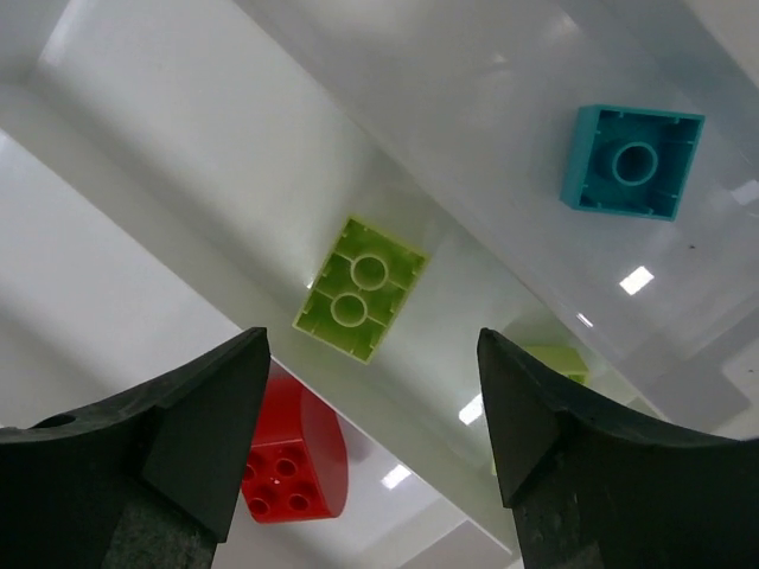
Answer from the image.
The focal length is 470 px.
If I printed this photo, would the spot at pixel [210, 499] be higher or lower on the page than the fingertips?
Lower
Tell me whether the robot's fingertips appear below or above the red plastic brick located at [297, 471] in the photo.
Above
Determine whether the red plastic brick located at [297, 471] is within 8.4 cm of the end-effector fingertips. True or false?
True
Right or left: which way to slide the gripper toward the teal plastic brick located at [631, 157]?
Right
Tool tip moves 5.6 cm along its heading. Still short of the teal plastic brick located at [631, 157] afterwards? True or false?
False
